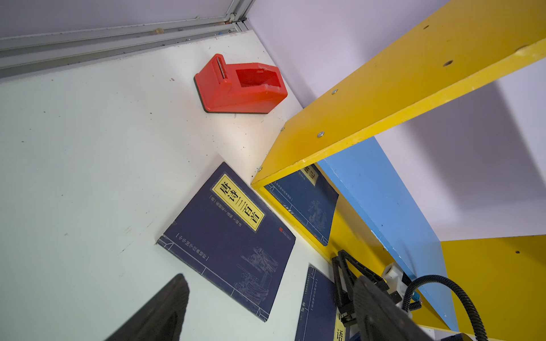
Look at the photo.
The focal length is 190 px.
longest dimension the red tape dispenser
That's around 16.1cm.
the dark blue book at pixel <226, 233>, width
Around 18.9cm across.
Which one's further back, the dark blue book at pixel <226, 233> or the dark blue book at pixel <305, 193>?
My answer is the dark blue book at pixel <305, 193>.
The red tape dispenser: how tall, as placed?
It's 7.4cm tall.
